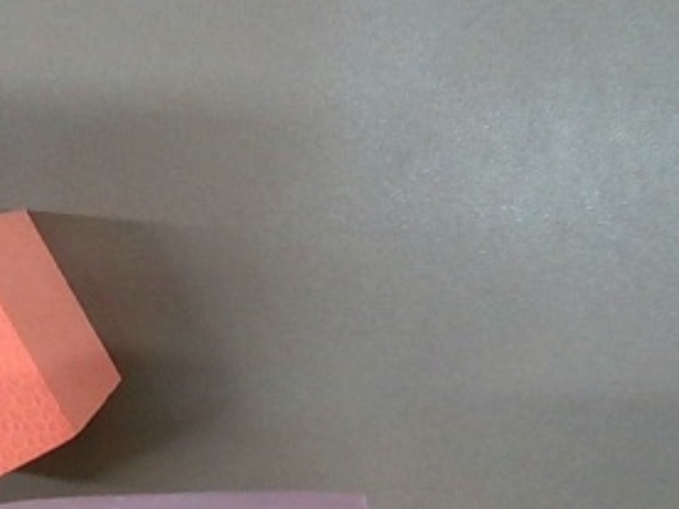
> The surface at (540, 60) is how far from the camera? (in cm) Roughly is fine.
29
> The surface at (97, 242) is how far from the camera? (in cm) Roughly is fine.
29
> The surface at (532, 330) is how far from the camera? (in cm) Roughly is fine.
29
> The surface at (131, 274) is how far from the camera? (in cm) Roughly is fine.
29
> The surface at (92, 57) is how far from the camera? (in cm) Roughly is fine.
28
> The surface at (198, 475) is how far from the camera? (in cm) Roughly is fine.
29
